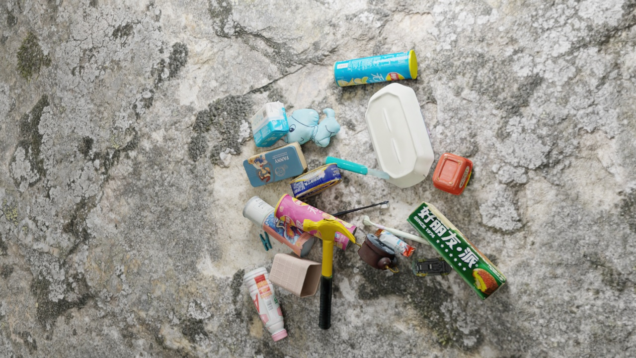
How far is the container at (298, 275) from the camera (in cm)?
121.1
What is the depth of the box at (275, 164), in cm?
127.1
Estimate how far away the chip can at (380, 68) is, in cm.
118.7
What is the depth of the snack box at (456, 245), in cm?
102.9
